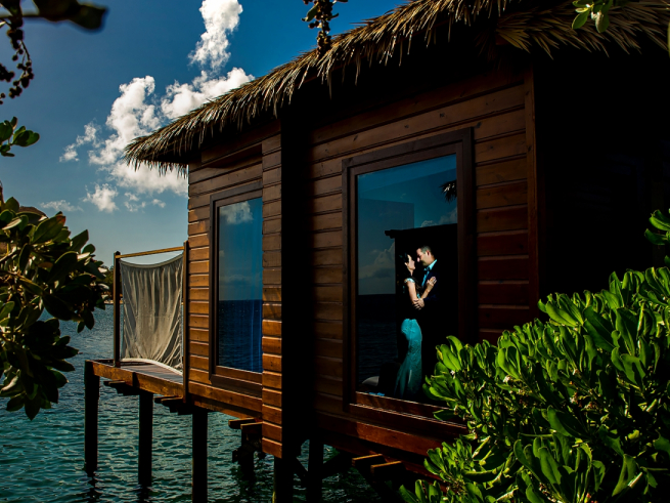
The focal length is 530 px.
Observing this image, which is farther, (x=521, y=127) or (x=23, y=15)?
(x=521, y=127)

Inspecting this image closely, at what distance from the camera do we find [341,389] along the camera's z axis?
4584mm

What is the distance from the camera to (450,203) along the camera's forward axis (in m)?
3.95

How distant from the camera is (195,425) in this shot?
6.48 m

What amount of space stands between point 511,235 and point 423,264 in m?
0.78

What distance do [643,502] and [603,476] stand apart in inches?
6.0

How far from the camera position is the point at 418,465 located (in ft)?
13.3

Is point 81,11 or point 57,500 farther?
point 57,500

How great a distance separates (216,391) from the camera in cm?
597

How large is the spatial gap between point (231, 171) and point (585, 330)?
514 cm

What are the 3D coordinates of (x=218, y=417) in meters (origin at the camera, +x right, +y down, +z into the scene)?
(-3.00, 4.25, 13.53)

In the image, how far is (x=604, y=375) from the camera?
1093 mm

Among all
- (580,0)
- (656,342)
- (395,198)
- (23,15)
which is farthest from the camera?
(395,198)

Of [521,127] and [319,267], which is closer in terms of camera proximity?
[521,127]

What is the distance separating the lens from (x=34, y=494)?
8.32 meters

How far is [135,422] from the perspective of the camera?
13560 millimetres

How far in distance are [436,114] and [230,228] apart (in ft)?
9.50

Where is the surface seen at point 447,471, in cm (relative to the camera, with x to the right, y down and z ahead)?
(32, 63, 155)

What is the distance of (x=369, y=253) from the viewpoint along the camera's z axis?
4.48 meters

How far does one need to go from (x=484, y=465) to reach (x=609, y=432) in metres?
0.46

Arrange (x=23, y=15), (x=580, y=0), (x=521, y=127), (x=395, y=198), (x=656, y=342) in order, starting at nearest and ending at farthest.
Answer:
(x=23, y=15), (x=656, y=342), (x=580, y=0), (x=521, y=127), (x=395, y=198)

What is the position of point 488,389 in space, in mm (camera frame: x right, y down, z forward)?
(411, 372, 1466)

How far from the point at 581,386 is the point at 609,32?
2.65 metres
